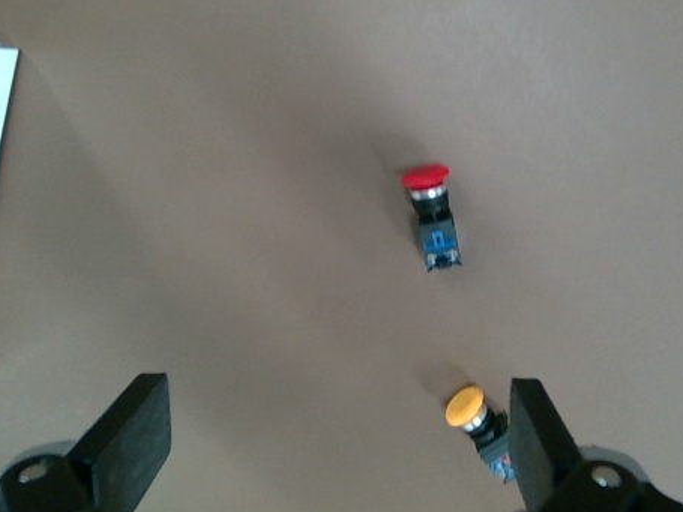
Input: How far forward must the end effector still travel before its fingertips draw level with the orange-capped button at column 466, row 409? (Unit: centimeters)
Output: 31.0 centimeters
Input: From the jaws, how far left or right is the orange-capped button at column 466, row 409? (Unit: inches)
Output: right: 3.3 inches
